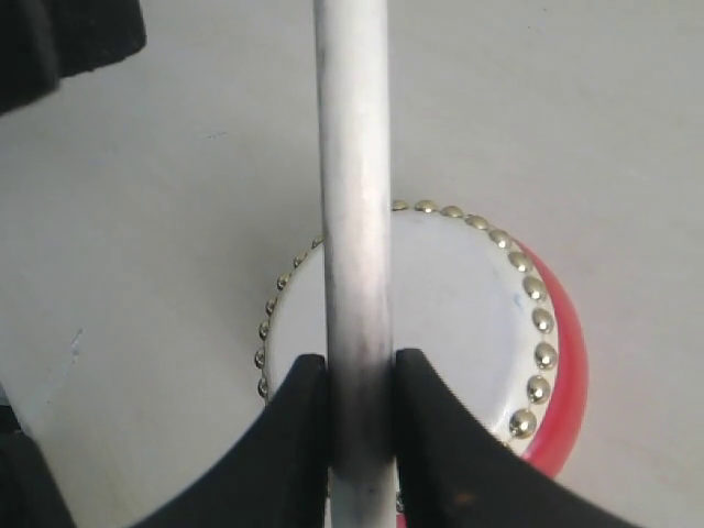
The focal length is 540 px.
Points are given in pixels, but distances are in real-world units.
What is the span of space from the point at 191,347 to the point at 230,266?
0.061 metres

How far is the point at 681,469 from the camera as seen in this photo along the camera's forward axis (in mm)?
241

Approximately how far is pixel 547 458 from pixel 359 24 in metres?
0.175

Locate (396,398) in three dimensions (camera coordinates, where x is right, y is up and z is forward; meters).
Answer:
(0.009, -0.029, 0.103)

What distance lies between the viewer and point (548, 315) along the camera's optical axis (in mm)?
196

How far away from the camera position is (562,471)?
0.259 meters

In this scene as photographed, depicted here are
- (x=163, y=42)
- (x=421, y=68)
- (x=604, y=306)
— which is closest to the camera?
(x=604, y=306)

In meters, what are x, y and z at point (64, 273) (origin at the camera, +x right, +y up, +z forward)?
(-0.240, -0.025, 0.459)

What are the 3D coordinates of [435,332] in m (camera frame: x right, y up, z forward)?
(0.031, -0.033, 0.200)

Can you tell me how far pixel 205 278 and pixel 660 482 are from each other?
298mm

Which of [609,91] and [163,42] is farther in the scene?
[163,42]

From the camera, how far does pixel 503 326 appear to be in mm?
192

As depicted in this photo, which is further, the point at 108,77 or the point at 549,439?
the point at 108,77

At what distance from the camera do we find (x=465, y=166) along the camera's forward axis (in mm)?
343

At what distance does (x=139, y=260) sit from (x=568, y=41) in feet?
1.135

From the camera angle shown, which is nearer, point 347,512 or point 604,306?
point 347,512

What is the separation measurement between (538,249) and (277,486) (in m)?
0.262

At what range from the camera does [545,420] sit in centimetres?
19.0

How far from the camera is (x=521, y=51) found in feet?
1.182

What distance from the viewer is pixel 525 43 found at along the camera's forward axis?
362 millimetres

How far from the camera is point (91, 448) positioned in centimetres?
37.7

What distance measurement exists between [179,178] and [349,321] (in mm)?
376

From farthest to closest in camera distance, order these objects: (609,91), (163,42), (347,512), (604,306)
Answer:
(163,42) > (609,91) > (604,306) > (347,512)
